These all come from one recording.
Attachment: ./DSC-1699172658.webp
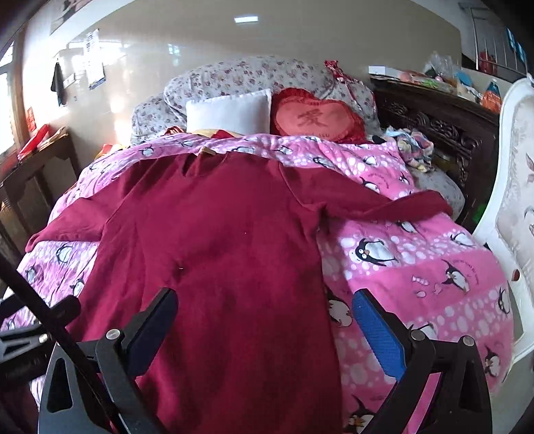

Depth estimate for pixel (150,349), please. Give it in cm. 6.8
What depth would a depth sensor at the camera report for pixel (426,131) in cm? 72.2
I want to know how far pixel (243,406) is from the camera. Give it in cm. 12.2
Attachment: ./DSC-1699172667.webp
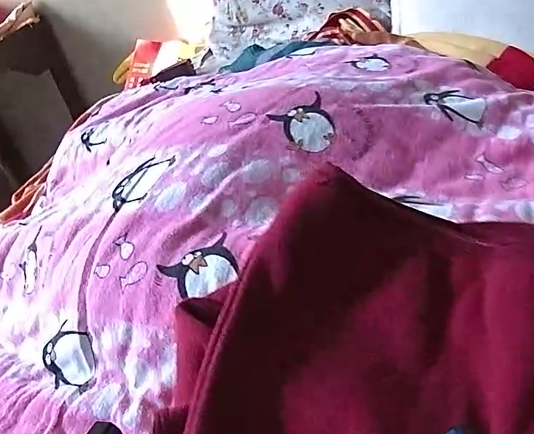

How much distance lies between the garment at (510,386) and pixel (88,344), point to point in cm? 23.3
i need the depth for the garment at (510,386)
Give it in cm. 14.4
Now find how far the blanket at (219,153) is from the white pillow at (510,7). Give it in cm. 48.4
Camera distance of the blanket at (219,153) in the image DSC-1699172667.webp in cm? 30.1
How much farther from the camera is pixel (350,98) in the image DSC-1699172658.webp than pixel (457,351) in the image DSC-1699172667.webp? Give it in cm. 72.4
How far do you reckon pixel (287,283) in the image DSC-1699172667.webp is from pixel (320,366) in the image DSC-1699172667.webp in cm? 3.7
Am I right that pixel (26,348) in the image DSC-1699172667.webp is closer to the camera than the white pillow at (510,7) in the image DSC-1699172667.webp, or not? Yes
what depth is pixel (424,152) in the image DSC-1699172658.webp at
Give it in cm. 56.1
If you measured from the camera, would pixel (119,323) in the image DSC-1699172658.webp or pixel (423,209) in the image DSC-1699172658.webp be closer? pixel (119,323) in the image DSC-1699172658.webp
